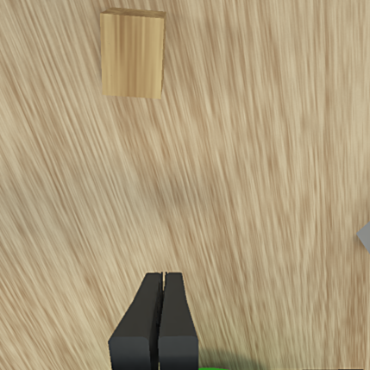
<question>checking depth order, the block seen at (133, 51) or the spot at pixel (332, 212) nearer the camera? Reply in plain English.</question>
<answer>That would be the block seen at (133, 51).</answer>
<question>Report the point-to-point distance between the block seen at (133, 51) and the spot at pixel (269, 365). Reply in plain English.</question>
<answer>30.8 centimeters or so.</answer>
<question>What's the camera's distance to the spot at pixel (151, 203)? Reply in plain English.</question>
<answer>Roughly 27.9 centimeters.</answer>
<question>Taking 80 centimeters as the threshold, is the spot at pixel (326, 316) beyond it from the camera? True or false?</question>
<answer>False</answer>
